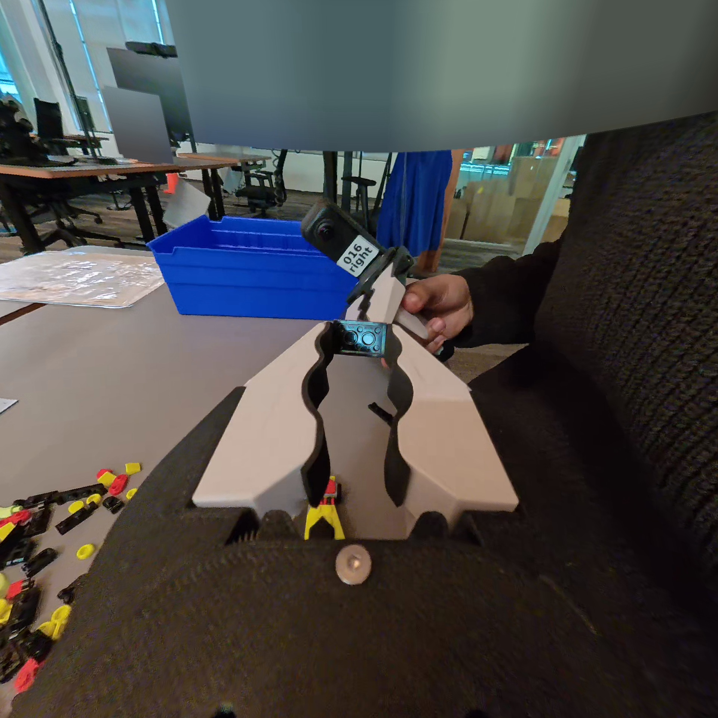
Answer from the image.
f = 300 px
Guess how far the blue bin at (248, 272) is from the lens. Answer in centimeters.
~40.7 centimeters
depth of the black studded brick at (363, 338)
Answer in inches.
~5.4 inches
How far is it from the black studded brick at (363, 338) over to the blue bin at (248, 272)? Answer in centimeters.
~32.7 centimeters
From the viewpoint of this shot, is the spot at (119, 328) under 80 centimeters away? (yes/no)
yes
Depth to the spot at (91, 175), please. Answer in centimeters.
~175.7 centimeters
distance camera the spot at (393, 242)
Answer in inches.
~74.4 inches
